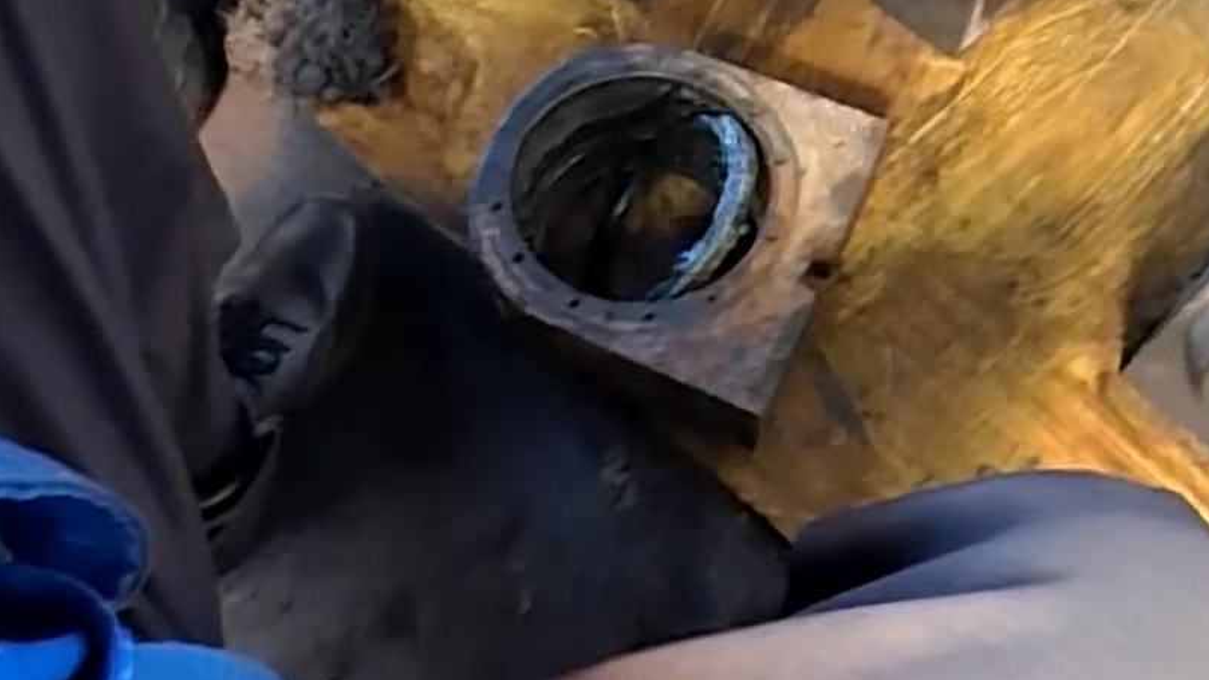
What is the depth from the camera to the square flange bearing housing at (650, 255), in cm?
79.8
